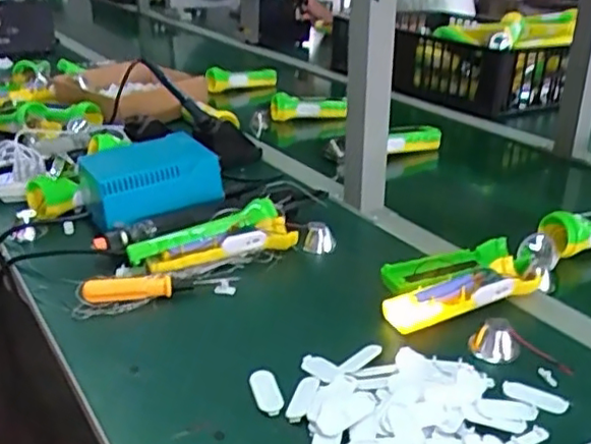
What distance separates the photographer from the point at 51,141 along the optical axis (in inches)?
41.12

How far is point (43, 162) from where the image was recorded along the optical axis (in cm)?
91.4

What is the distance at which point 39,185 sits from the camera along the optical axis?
83.9cm

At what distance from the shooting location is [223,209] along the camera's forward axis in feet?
2.550

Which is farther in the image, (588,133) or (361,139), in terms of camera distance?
(588,133)

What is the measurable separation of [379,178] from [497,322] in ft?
1.099

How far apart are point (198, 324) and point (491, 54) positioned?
0.934 metres

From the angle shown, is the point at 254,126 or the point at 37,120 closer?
the point at 37,120

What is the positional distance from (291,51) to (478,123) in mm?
815

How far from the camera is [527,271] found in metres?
0.687

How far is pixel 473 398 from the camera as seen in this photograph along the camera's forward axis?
500 millimetres

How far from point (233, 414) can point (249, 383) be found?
38 mm

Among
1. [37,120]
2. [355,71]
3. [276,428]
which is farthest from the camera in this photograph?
[37,120]

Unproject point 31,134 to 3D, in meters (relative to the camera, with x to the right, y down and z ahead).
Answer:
(-0.418, -0.138, 1.053)

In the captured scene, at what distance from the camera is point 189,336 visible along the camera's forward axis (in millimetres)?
610

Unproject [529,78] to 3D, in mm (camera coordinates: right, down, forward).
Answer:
(541, -331, 1478)

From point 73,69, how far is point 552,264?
99.0 cm

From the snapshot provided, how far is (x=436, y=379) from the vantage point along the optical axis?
1.732 feet

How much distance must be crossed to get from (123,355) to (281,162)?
0.550 meters

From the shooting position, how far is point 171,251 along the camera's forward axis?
2.287ft

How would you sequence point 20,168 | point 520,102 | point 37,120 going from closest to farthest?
point 20,168, point 37,120, point 520,102

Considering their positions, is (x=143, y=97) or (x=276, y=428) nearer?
(x=276, y=428)

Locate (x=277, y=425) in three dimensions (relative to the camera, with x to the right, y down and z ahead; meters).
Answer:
(-0.014, 0.153, 0.492)
